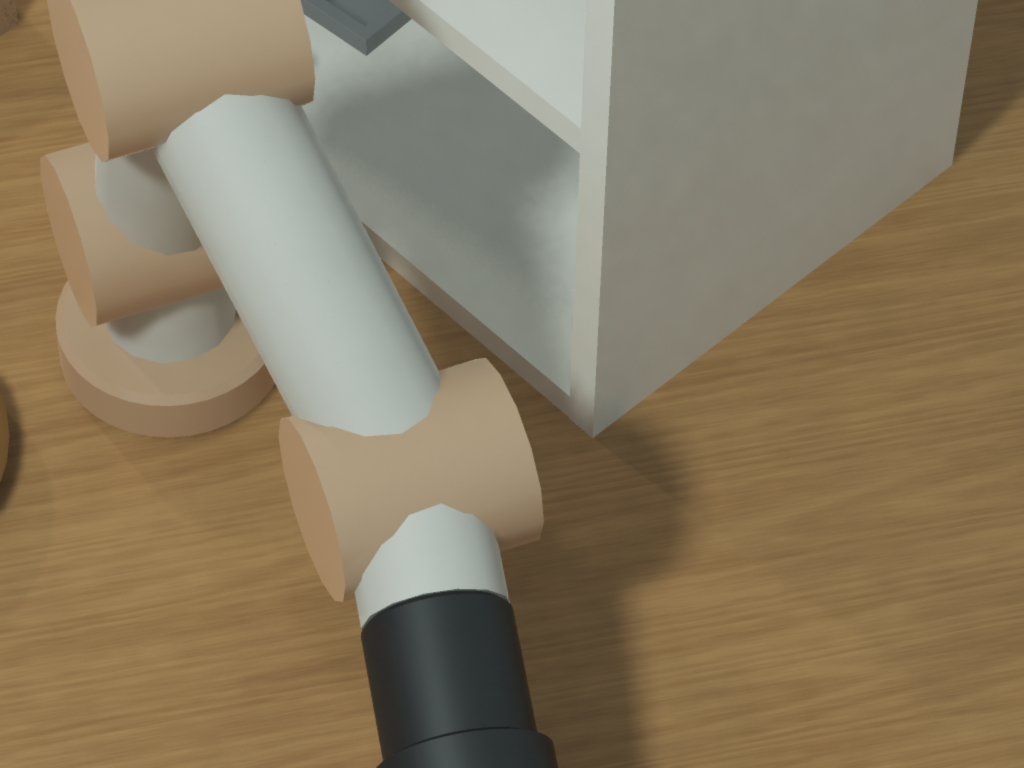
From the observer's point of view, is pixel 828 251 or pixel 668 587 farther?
pixel 828 251

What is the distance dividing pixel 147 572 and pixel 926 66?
487 millimetres

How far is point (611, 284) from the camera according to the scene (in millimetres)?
1939

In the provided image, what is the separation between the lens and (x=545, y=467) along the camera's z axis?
201.9 cm

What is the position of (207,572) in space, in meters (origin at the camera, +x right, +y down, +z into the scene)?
(-0.155, 0.096, 1.976)

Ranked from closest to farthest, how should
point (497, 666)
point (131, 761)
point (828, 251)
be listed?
1. point (497, 666)
2. point (131, 761)
3. point (828, 251)

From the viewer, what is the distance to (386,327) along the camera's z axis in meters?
1.790

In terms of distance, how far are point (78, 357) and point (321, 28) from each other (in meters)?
0.275

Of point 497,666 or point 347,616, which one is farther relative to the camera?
point 347,616

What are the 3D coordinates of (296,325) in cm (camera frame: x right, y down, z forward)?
(-9.9, -2.7, 177.9)

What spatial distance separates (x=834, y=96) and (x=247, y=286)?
14.53 inches

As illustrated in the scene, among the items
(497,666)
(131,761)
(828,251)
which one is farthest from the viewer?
(828,251)

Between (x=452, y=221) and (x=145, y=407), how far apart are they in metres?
0.208

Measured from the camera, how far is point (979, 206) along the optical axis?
213.1 cm

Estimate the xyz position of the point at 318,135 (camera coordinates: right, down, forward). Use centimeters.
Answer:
(-10.6, -13.6, 213.3)

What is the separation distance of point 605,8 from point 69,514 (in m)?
0.422

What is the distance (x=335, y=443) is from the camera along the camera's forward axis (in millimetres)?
1787

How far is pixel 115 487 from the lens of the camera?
200.8 centimetres

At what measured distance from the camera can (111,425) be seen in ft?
6.667

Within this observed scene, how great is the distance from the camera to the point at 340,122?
213.9 cm

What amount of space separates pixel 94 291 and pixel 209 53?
225mm

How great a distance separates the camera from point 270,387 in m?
2.041

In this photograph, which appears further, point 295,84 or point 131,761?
point 131,761
